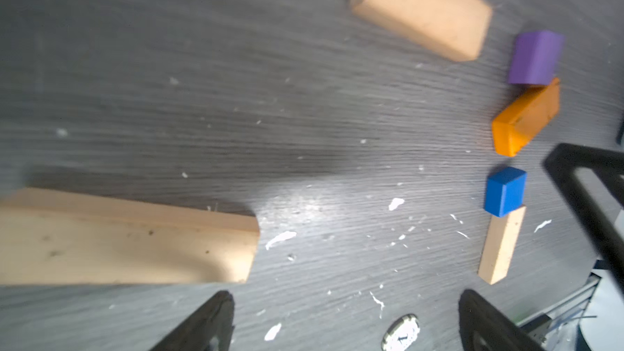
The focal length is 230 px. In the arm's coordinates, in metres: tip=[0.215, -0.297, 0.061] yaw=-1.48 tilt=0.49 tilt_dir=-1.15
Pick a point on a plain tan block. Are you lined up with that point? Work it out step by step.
Plain tan block: at (70, 237)
Where the gripper would land: (304, 246)
Error right in the image ≈ -0.081 m
Error up in the image ≈ 0.036 m
Image right, in the arm's axes = (cos(yaw), sin(yaw)) = (cos(-1.48), sin(-1.48)) = (0.091, -0.996)
Image up, in the arm's axes = (-sin(yaw), cos(yaw)) = (0.996, 0.091)
Move = error right * image right + error up * image up = -0.081 * (0.091, -0.996) + 0.036 * (0.996, 0.091) = (0.028, 0.084) m
Target = tip + move = (0.215, -0.297) + (0.028, 0.084) = (0.243, -0.213) m
Length of the move = sqrt(0.028^2 + 0.084^2) = 0.089 m
Lined up (within 0.02 m)? 0.089 >= 0.02, so no
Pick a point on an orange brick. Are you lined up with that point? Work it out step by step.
Orange brick: at (519, 123)
Where the gripper would land: (304, 246)
Error right in the image ≈ 0.153 m
Error up in the image ≈ 0.057 m
Image right, in the arm's axes = (cos(yaw), sin(yaw)) = (cos(-1.48), sin(-1.48)) = (0.091, -0.996)
Image up, in the arm's axes = (-sin(yaw), cos(yaw)) = (0.996, 0.091)
Move = error right * image right + error up * image up = 0.153 * (0.091, -0.996) + 0.057 * (0.996, 0.091) = (0.071, -0.147) m
Target = tip + move = (0.215, -0.297) + (0.071, -0.147) = (0.286, -0.444) m
Length of the move = sqrt(0.071^2 + (-0.147)^2) = 0.163 m
Lined up (within 0.02 m)? 0.163 >= 0.02, so no
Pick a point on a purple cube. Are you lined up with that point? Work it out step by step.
Purple cube: at (540, 44)
Where the gripper would land: (304, 246)
Error right in the image ≈ 0.152 m
Error up in the image ≈ 0.103 m
Image right, in the arm's axes = (cos(yaw), sin(yaw)) = (cos(-1.48), sin(-1.48)) = (0.091, -0.996)
Image up, in the arm's axes = (-sin(yaw), cos(yaw)) = (0.996, 0.091)
Move = error right * image right + error up * image up = 0.152 * (0.091, -0.996) + 0.103 * (0.996, 0.091) = (0.116, -0.142) m
Target = tip + move = (0.215, -0.297) + (0.116, -0.142) = (0.331, -0.439) m
Length of the move = sqrt(0.116^2 + (-0.142)^2) = 0.183 m
Lined up (within 0.02 m)? 0.183 >= 0.02, so no
